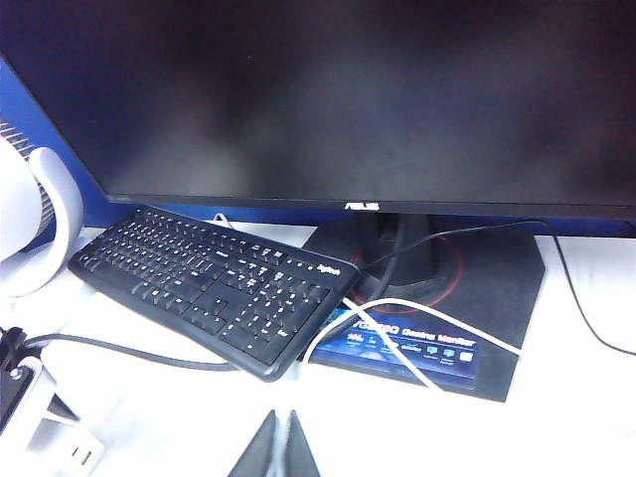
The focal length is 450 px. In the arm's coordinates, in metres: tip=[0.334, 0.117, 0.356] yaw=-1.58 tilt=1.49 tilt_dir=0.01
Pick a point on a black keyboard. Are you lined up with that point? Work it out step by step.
Black keyboard: pixel (214, 287)
Where the gripper would land if lowered straight down: below the picture
Gap right in the picture ≈ -0.188 m
Gap up in the picture ≈ 0.322 m
Picture right, in the arm's axes = (cos(yaw), sin(yaw)) = (cos(-1.58), sin(-1.58)) = (-0.009, -1.000)
Picture up, in the arm's axes = (-sin(yaw), cos(yaw)) = (1.000, -0.009)
Move = gap right * picture right + gap up * picture up = -0.188 * (-0.009, -1.000) + 0.322 * (1.000, -0.009) = (0.324, 0.185) m
Goal = tip + move = (0.334, 0.117) + (0.324, 0.185) = (0.658, 0.302) m
Length of the move = sqrt(0.324^2 + 0.185^2) = 0.373 m
Lined up (within 0.02 m)? 0.373 >= 0.02, so no
